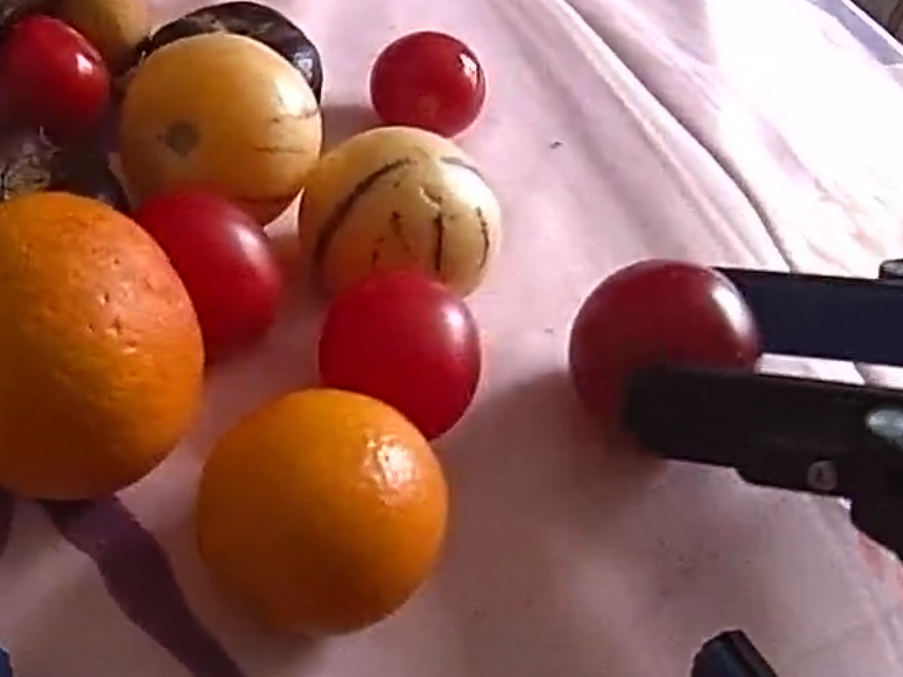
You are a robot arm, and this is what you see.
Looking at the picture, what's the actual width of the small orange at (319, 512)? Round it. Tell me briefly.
Approximately 3 cm.
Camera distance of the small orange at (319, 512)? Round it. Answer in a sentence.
It's roughly 11 cm from the lens.
